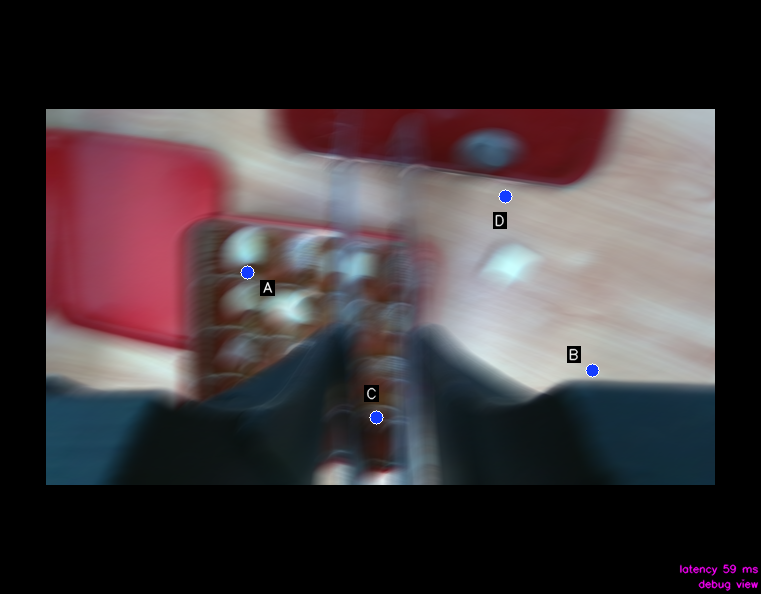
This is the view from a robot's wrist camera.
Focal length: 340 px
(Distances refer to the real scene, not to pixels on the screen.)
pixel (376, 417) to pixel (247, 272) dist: 6 in
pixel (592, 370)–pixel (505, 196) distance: 6 in
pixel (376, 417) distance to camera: 11 in
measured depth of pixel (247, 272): 11 in
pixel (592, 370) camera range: 11 in
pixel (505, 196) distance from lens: 10 in
